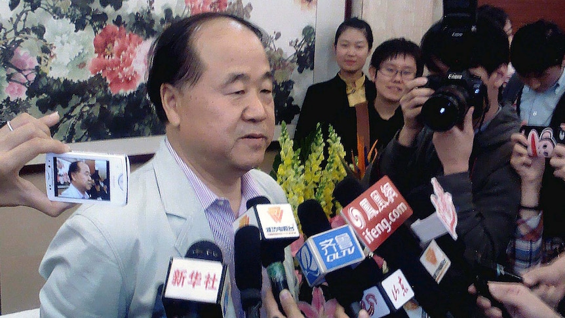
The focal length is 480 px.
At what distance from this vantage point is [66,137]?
6.71ft

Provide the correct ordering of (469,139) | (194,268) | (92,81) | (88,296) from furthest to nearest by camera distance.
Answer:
(92,81)
(469,139)
(88,296)
(194,268)

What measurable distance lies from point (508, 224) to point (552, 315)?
0.30 m

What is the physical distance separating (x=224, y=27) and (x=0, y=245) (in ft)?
5.67

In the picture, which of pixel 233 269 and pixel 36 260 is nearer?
pixel 233 269

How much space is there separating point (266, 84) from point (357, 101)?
1777 mm

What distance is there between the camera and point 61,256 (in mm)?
722

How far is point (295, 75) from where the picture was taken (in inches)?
107

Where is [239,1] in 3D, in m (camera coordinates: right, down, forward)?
(-0.21, -0.79, 2.39)

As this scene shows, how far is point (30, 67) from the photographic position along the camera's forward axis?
191 centimetres

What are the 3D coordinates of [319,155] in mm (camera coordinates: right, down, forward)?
(86, -8, 1113)

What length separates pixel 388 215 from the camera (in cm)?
64

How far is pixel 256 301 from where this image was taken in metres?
0.57

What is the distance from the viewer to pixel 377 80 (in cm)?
241

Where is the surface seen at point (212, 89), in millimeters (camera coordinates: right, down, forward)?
(-116, -114, 784)

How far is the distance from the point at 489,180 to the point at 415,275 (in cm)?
55

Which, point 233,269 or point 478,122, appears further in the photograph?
point 478,122

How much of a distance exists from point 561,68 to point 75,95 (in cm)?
188

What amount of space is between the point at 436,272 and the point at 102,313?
1.62ft

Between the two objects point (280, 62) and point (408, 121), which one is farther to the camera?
point (280, 62)

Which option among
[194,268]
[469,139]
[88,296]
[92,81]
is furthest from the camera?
[92,81]

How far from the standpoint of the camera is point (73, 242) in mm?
727

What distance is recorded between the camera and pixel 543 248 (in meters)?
1.12
